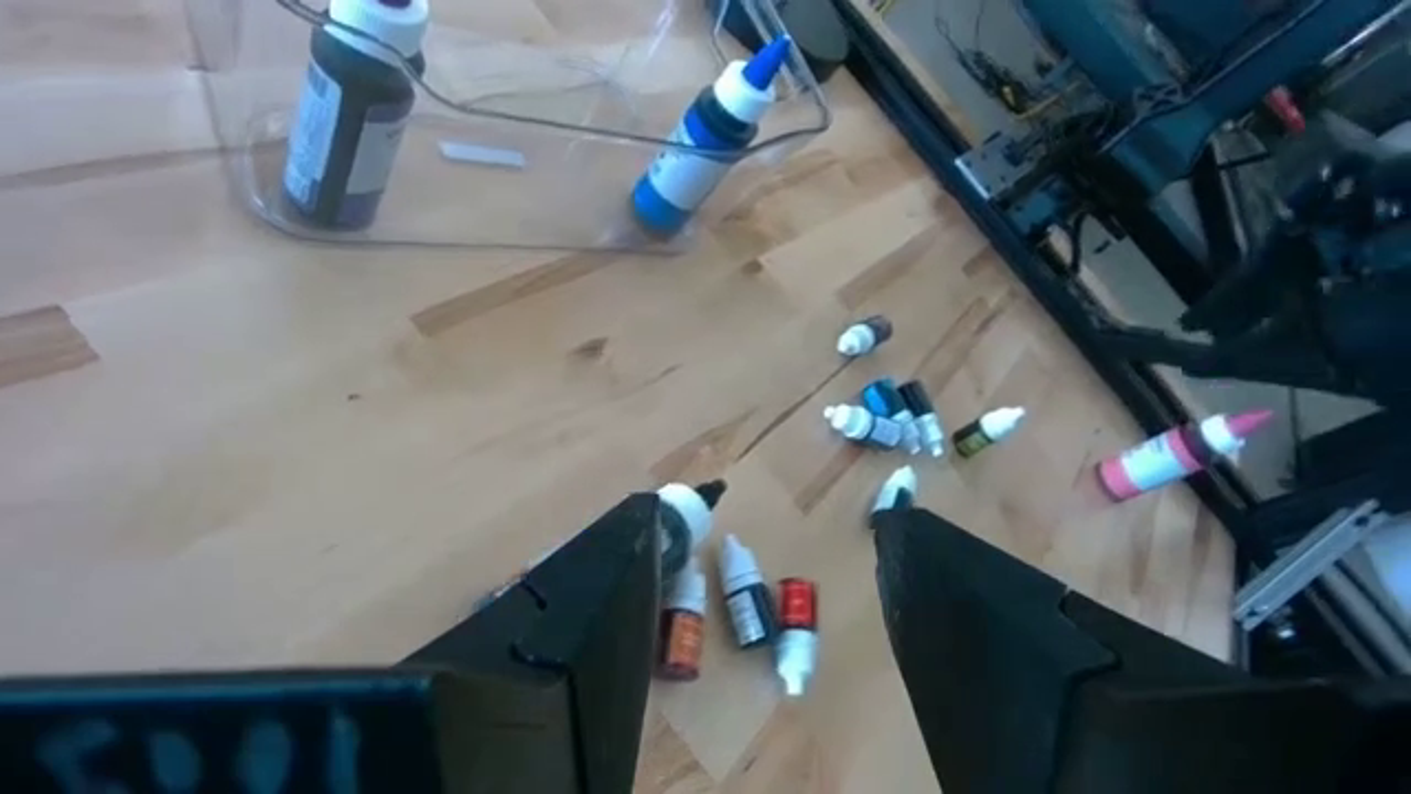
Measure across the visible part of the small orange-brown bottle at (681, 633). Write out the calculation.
Real span ≈ 4.7 cm
Edge pixels: (676, 680), (689, 562)
Span in pixels = √((689 − 676)² + (680 − 562)²) = 119 px
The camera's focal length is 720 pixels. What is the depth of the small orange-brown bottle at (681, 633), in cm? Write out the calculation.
Distance from the camera = focal length × real span / span in pixels = 720 × 4.7 / 119 = 28.4 cm
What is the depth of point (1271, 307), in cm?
42.6
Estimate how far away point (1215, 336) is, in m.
0.457
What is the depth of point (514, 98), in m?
0.412
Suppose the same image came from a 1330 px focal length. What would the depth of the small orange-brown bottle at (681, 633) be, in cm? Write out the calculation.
Distance from the camera = focal length × real span / span in pixels = 1330 × 4.7 / 119 = 52.5 cm
